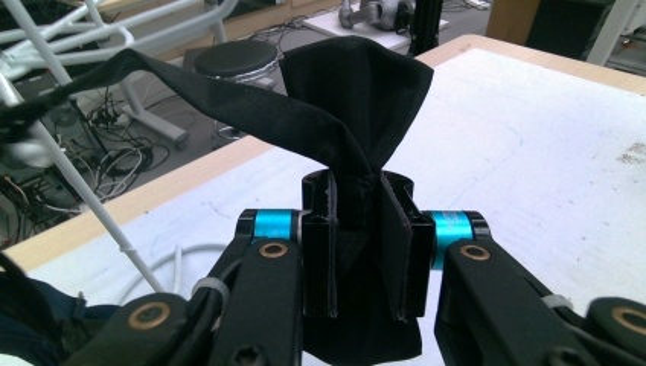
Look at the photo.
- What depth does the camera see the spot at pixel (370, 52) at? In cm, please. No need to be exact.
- Somewhere near 10 cm.
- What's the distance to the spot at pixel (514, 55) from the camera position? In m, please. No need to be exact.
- The depth is 0.60 m.
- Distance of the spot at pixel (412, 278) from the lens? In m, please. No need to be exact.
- It's 0.08 m away.
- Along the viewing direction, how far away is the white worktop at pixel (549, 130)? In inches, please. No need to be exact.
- That's 16 in.
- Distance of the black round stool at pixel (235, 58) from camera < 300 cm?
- Yes
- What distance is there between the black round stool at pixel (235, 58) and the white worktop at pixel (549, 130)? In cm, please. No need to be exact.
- About 108 cm.
